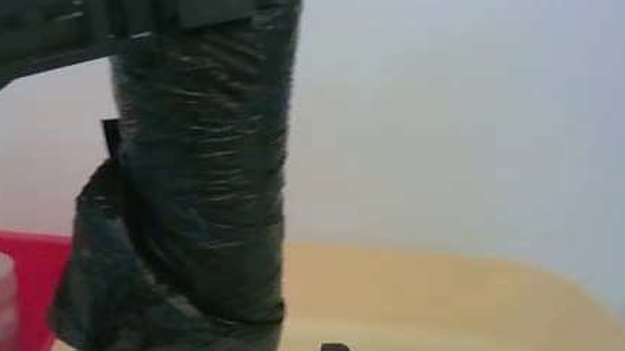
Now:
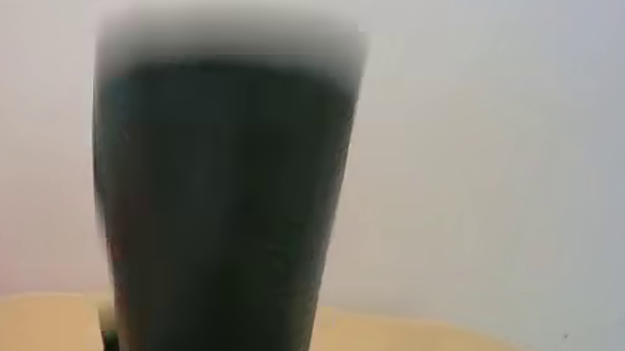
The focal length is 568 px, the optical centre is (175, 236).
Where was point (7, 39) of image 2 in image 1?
hidden
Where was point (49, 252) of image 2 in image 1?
hidden
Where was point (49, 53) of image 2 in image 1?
hidden
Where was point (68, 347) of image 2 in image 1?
hidden
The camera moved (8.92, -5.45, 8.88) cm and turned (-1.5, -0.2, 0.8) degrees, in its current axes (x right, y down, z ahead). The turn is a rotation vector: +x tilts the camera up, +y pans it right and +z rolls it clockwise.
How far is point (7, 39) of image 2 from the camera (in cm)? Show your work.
Same point in image 1: hidden, so can't triangulate
Depth by eye ~ 39.2 cm
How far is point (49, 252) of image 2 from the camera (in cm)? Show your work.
Same point in image 1: hidden, so can't triangulate
Depth by eye ~ 45.5 cm
